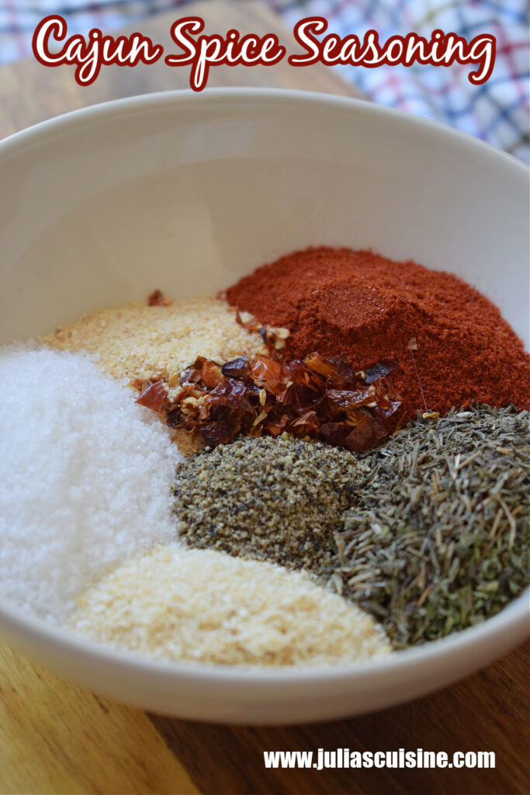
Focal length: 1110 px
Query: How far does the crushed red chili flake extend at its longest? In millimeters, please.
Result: Roughly 61 millimetres
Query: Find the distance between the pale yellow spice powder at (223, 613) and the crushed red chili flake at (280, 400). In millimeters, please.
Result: Roughly 66 millimetres
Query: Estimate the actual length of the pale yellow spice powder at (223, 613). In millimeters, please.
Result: Roughly 57 millimetres
